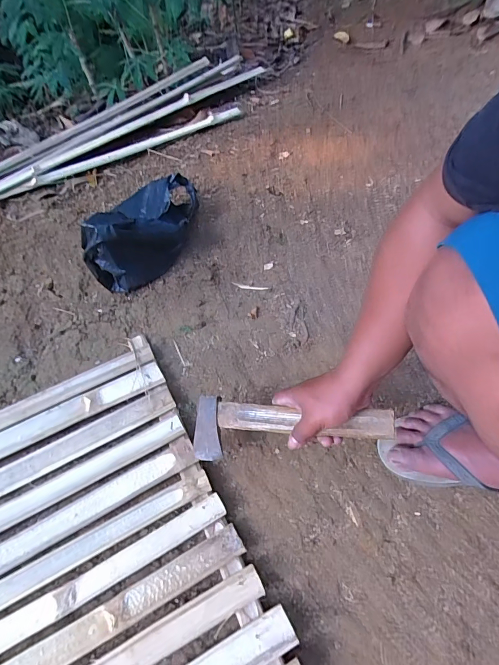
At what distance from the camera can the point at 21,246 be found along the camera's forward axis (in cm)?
87.5

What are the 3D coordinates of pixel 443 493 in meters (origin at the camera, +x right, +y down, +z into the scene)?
(0.271, 0.225, 0.525)

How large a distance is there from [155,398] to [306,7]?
2.02 metres

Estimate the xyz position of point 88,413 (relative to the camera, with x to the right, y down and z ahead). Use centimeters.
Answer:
(-26.1, 13.1, 60.8)

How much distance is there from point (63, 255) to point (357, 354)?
71.2 centimetres

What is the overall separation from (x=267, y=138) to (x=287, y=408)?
0.82 meters

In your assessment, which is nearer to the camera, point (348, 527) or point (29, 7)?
point (348, 527)

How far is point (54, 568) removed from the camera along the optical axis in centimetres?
49.3

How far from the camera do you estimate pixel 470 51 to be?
47.97 inches

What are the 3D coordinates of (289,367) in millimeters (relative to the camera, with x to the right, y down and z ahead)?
(71, 61, 654)

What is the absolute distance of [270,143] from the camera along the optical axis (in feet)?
3.33

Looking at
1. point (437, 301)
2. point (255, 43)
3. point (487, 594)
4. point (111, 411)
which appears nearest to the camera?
point (437, 301)

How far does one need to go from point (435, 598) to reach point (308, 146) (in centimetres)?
99.1

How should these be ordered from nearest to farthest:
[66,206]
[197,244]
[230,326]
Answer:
[230,326]
[197,244]
[66,206]

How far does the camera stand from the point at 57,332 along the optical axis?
0.73 m

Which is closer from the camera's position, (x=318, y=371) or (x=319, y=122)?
(x=318, y=371)

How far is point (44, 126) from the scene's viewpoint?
1252 mm

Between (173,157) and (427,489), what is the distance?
95.6 cm

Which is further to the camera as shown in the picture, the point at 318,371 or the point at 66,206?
the point at 66,206

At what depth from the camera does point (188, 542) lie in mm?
510

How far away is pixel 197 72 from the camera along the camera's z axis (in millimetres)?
1215

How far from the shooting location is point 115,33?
3.966ft

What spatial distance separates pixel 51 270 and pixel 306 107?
0.87 metres
